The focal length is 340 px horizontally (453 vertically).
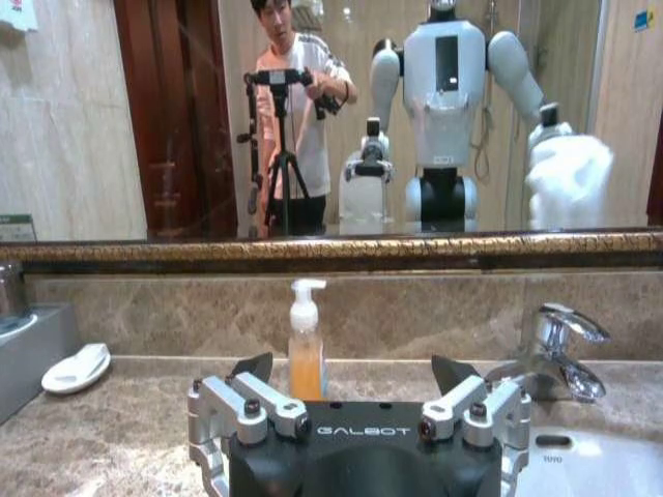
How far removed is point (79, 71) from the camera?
96.5 centimetres

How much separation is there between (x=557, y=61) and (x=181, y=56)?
2.462 meters

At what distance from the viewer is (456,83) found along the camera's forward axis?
1122 millimetres

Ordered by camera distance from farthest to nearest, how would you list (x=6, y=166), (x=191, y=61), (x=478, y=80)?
(x=191, y=61) → (x=478, y=80) → (x=6, y=166)

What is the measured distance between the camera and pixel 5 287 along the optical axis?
1.866ft

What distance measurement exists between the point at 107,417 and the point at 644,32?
2432 millimetres

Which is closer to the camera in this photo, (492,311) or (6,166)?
(492,311)

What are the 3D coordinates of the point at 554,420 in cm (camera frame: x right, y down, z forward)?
(31.4, 18.1, 47.8)

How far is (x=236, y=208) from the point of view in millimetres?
1985

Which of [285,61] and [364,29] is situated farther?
[364,29]

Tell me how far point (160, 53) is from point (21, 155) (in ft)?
3.911

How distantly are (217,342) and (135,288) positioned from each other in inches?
6.67

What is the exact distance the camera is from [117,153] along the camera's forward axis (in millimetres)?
1097

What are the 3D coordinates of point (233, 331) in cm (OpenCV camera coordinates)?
(-18.7, 10.9, 61.6)

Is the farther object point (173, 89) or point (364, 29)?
point (364, 29)

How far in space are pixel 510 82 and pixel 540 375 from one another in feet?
3.048

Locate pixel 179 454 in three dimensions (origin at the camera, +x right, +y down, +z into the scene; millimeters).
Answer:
(-208, 202, 447)

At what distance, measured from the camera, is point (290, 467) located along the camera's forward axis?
109 mm

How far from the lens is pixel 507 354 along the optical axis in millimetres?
573

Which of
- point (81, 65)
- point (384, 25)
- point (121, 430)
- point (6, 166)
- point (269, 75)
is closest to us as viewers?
point (121, 430)

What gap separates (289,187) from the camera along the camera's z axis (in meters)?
1.624

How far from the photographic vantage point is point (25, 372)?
550 millimetres

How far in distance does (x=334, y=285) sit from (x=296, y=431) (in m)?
0.466
